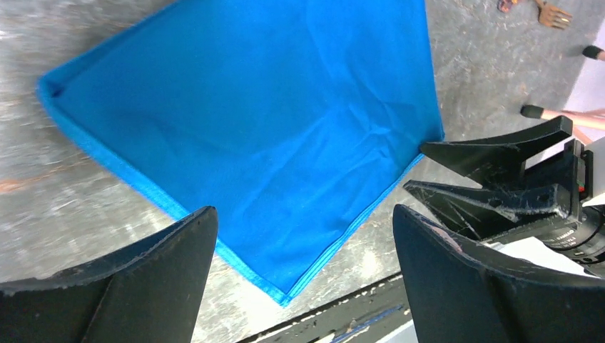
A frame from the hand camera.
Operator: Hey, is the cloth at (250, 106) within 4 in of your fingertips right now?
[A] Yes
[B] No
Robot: [A]
